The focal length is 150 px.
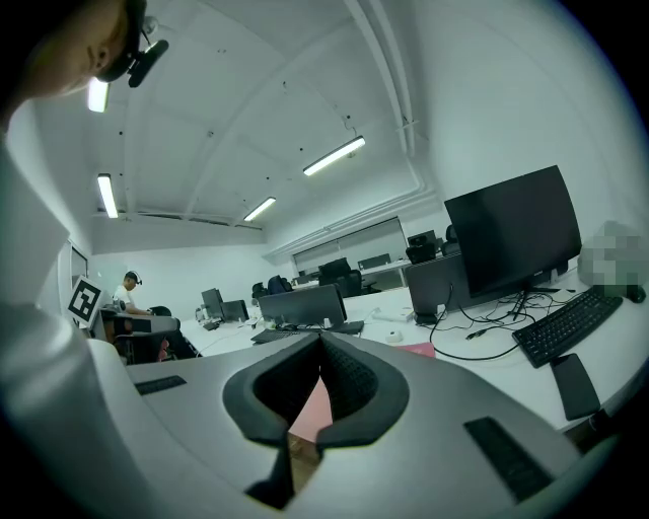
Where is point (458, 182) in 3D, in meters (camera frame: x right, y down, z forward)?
(1.960, -1.063, 1.676)

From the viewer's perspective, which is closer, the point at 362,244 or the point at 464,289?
the point at 464,289

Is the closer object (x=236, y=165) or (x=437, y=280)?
(x=437, y=280)

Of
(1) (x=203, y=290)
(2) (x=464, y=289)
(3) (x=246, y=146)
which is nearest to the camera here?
(2) (x=464, y=289)

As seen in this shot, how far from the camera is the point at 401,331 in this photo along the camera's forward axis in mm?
581

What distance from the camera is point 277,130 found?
205.8cm

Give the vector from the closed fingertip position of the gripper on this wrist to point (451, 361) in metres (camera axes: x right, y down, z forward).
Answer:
(0.372, 0.248, 0.203)

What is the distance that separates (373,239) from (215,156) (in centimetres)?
378.6

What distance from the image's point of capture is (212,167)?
2.177 meters

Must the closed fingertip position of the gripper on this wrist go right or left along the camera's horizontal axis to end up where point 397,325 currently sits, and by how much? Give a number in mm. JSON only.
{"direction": "right", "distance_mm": 348}

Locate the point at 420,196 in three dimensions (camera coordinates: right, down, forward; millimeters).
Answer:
(2138, -1330, 2952)

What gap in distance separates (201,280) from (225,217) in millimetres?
2040

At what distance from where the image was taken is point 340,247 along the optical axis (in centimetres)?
432.3

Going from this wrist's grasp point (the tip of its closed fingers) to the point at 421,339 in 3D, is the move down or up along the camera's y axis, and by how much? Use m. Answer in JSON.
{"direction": "down", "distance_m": 0.259}

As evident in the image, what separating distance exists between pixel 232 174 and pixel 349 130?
8.209 feet

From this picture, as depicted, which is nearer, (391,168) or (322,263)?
(391,168)

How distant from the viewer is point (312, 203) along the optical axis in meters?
4.358

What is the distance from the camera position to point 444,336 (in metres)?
0.430

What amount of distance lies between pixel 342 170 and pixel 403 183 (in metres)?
1.523

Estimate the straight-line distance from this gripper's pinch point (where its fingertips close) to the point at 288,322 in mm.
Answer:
1099

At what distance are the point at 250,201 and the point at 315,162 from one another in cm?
248.2

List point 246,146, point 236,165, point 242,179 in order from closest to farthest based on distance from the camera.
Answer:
point 246,146, point 236,165, point 242,179

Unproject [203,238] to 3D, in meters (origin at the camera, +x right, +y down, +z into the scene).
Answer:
(-3.482, -0.499, 3.748)

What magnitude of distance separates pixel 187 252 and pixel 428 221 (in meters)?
6.010

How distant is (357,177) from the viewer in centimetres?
359.1

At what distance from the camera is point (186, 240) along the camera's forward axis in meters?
3.332

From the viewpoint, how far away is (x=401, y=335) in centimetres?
53.4
